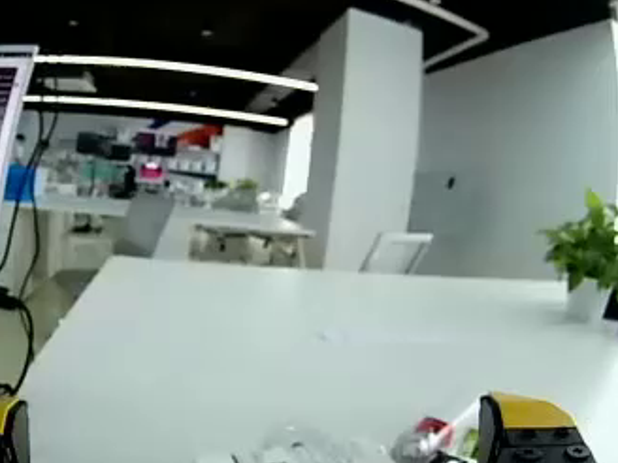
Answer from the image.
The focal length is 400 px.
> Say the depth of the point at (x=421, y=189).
approx. 3.752 m
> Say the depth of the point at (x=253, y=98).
approx. 5.451 m
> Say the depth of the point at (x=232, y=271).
approx. 1.098 m
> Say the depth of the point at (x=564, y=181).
approx. 2.304 m
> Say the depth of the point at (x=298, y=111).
approx. 5.124 m
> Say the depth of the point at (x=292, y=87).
approx. 4.877 m
